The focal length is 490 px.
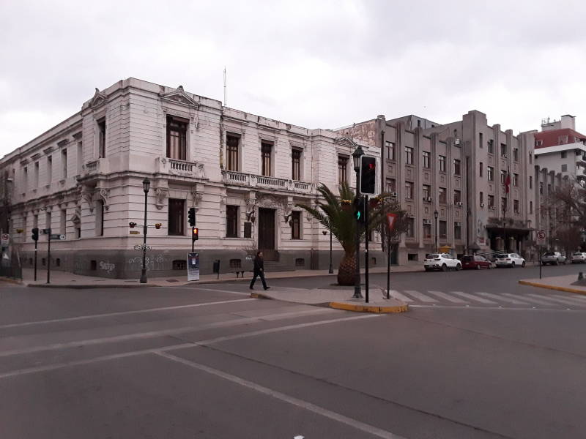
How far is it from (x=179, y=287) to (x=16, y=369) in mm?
15446

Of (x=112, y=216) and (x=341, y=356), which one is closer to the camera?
(x=341, y=356)

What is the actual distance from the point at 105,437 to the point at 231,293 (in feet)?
46.8

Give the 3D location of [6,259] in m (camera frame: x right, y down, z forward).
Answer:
(-17.79, 2.48, 30.17)

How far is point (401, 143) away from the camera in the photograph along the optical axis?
158 ft

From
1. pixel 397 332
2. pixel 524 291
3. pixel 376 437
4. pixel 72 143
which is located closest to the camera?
pixel 376 437

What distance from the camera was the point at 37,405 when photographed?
17.8 ft

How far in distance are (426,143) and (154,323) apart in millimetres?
45301

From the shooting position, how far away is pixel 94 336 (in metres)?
9.70

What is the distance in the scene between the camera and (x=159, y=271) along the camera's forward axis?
28.4 metres

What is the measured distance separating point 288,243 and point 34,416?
31.6 m

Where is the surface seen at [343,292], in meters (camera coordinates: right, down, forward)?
(1.88, 2.73, 18.19)

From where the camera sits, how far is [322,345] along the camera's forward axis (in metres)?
8.68

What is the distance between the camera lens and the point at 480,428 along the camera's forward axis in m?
4.80

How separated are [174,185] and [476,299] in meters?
19.1

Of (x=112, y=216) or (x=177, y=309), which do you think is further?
(x=112, y=216)

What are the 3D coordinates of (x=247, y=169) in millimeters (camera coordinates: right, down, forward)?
(-3209, -3517, 34000)

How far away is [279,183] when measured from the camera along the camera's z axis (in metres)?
35.6

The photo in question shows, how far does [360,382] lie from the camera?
250 inches

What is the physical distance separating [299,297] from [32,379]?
34.5 feet

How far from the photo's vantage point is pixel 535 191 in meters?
67.9

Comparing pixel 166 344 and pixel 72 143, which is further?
pixel 72 143

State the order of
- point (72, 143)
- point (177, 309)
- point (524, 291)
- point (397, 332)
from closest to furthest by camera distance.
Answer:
1. point (397, 332)
2. point (177, 309)
3. point (524, 291)
4. point (72, 143)
